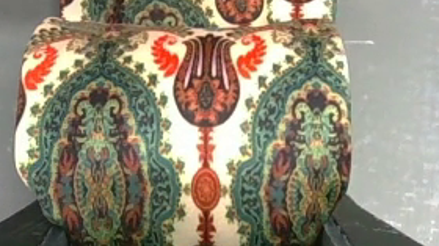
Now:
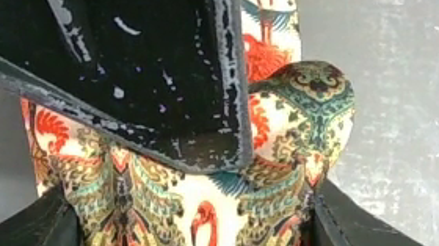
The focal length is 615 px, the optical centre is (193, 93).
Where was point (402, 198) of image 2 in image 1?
out of view
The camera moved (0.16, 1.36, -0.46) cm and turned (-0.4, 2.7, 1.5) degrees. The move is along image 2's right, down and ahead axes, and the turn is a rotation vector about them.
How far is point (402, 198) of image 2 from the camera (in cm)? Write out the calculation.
Same point in image 1: out of view, so can't triangulate
Depth by eye ≈ 15.7 cm
